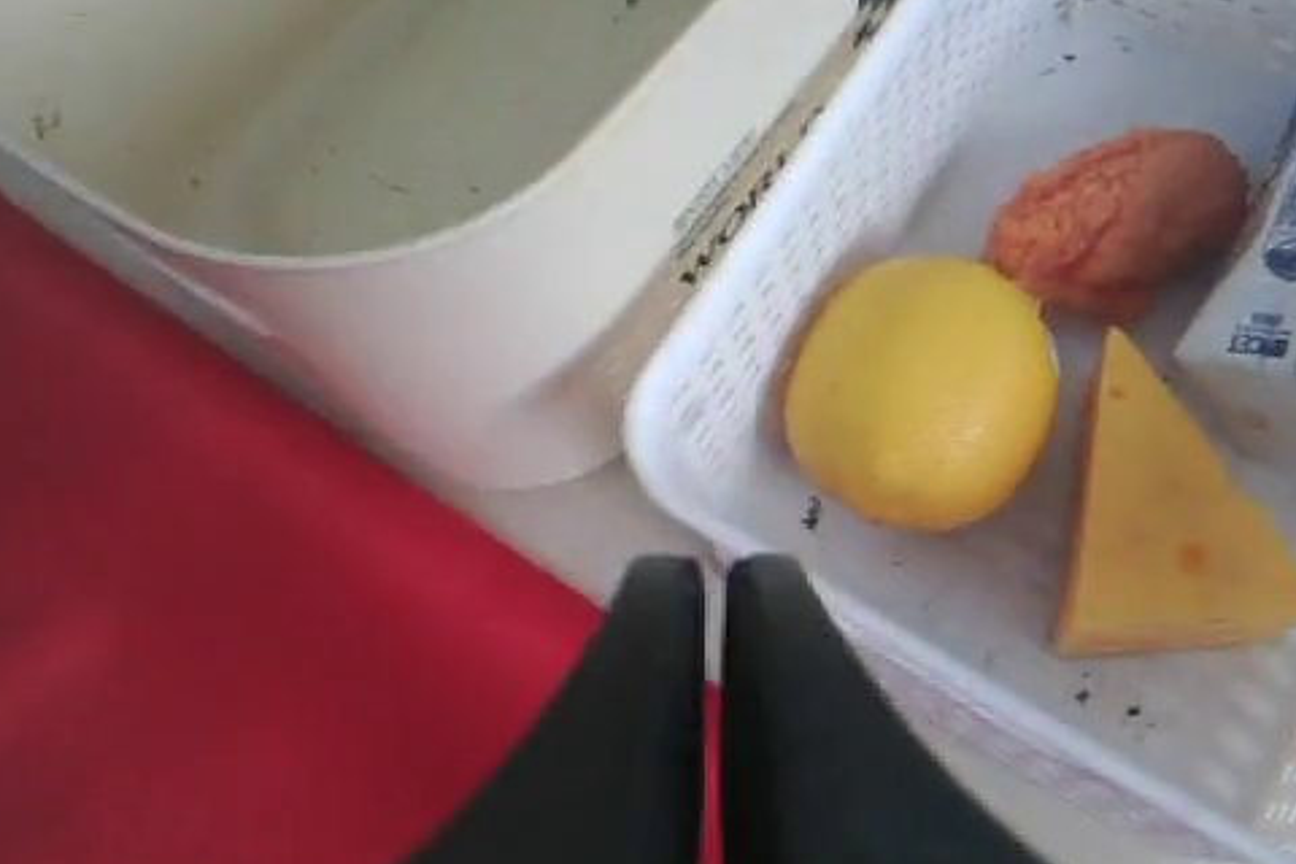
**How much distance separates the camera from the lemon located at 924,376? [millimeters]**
Roughly 277 millimeters from the viewpoint.

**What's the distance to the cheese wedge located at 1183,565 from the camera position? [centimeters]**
27.6 centimeters.

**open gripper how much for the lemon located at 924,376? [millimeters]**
55 millimeters

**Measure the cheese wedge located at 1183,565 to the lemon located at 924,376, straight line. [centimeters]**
Approximately 6.6 centimeters.

